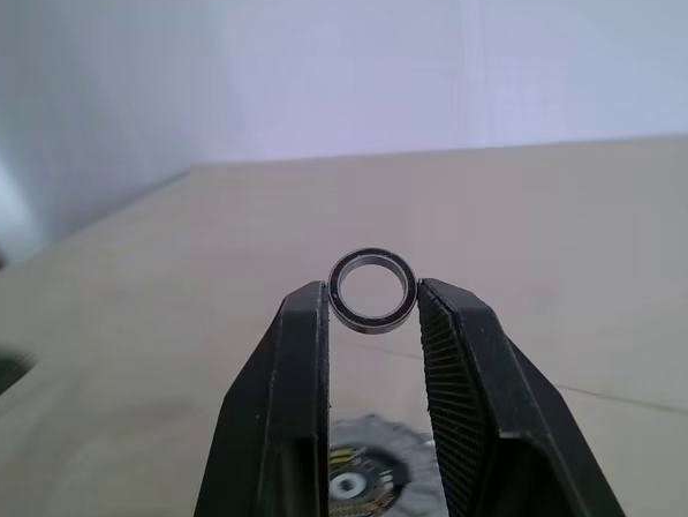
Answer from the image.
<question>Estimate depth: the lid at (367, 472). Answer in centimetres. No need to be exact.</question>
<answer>19 cm, roughly.</answer>
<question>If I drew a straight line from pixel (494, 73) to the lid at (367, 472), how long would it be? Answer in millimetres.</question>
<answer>They're about 487 mm apart.</answer>
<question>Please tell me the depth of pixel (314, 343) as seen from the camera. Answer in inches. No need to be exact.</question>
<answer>About 3 in from the camera.</answer>
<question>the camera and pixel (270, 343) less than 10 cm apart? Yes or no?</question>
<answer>yes</answer>
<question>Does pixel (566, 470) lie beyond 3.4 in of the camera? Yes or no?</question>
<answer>no</answer>
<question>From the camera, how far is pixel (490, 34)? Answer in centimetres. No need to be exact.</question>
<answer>Roughly 51 cm from the viewpoint.</answer>
